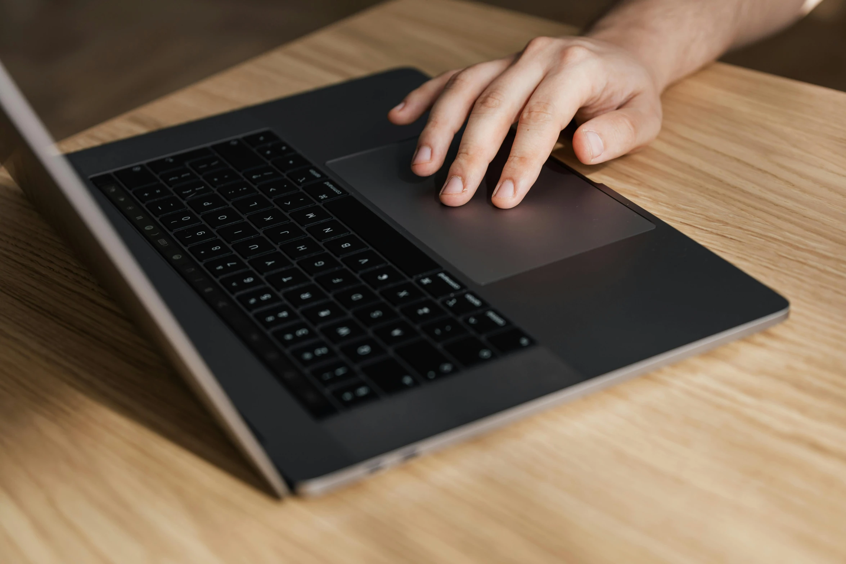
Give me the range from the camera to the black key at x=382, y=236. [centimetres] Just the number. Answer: 63.0
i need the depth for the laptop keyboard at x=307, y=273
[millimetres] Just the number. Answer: 600
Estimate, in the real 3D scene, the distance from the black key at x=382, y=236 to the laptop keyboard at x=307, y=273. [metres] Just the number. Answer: 0.050
